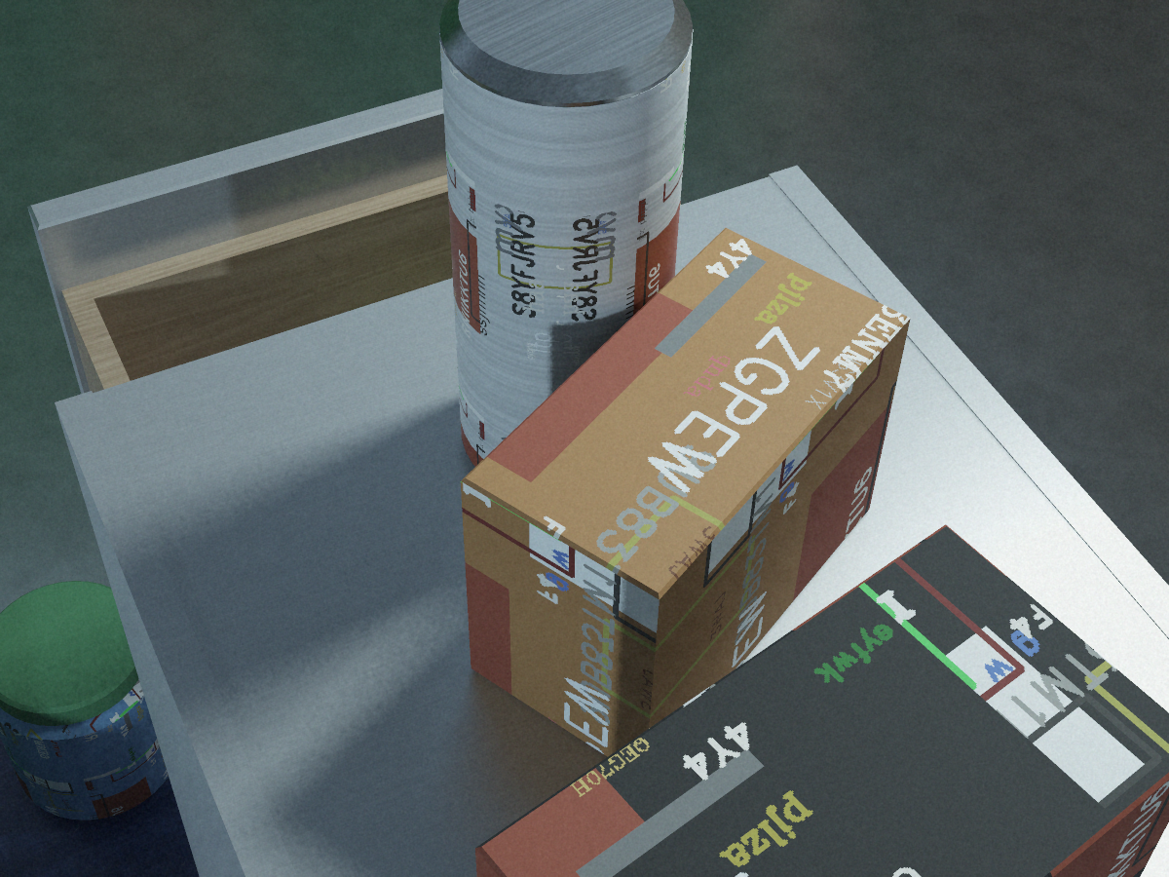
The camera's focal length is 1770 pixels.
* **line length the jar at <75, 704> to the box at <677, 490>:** 56 centimeters
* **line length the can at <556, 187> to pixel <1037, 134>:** 254 centimeters
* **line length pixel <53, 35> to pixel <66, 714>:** 229 centimeters
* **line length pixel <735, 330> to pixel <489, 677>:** 10 centimeters
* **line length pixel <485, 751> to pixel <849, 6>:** 275 centimeters
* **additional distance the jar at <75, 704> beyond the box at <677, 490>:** 48 centimeters
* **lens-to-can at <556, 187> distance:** 37 centimeters
